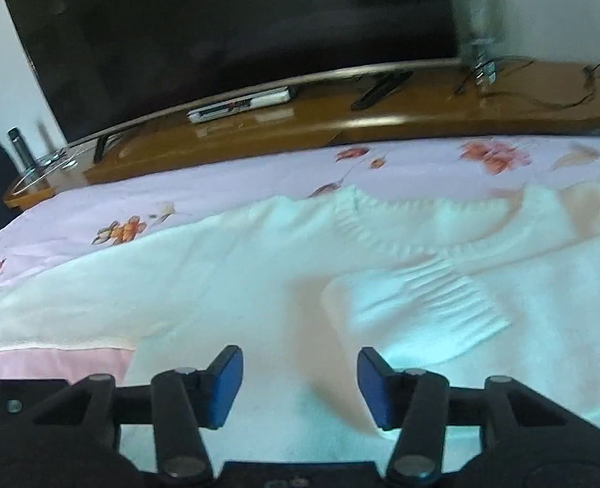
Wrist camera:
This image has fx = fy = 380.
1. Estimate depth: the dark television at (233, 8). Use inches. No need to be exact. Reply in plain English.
From the lens, the dark television at (233, 8) is about 30 inches away.
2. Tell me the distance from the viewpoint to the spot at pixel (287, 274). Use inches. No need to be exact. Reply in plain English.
In camera coordinates, the spot at pixel (287, 274) has a depth of 11 inches.
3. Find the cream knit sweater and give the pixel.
(217, 274)
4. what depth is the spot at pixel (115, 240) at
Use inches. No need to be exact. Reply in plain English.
The distance from the camera to the spot at pixel (115, 240) is 16 inches.
